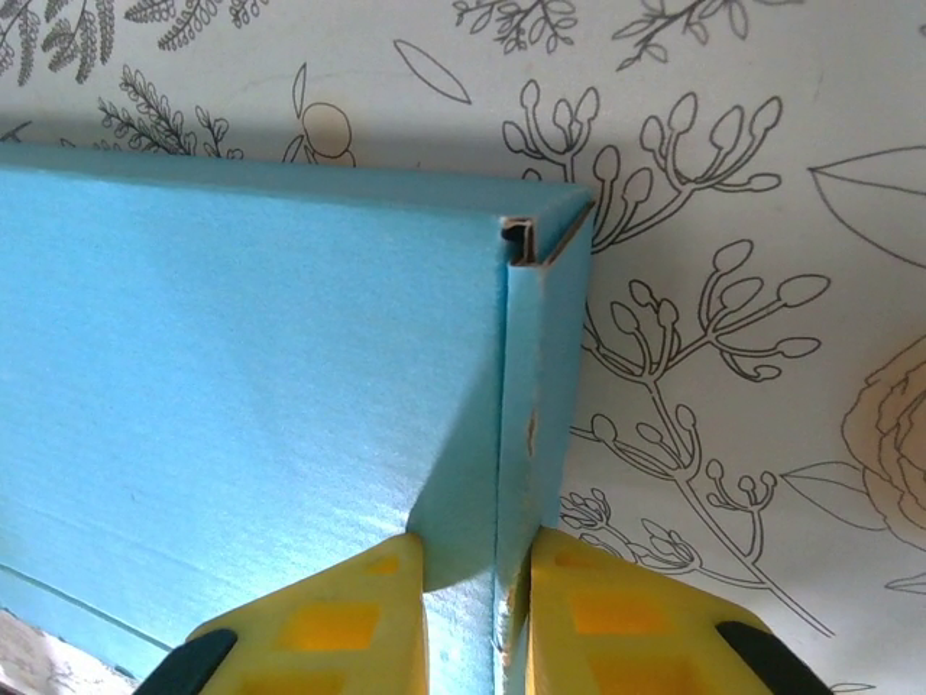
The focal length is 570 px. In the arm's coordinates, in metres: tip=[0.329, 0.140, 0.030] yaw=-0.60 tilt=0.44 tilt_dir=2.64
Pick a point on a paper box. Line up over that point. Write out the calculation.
Paper box: at (271, 365)
Spot straight below the gripper: (474, 562)
Gap right in the picture ≈ -0.031 m
Gap up in the picture ≈ 0.033 m
Picture right, in the arm's axes = (cos(yaw), sin(yaw)) = (cos(-0.60), sin(-0.60)) = (0.825, -0.565)
Picture up, in the arm's axes = (-sin(yaw), cos(yaw)) = (0.565, 0.825)
Move = gap right · picture right + gap up · picture up = -0.031 · (0.825, -0.565) + 0.033 · (0.565, 0.825) = (-0.007, 0.045) m
Target = tip + move = (0.329, 0.140) + (-0.007, 0.045) = (0.322, 0.185) m
Distance to move = √((-0.007)² + 0.045²) = 0.046 m
Already lined up (within 0.02 m)? 0.046 ≥ 0.02, so no
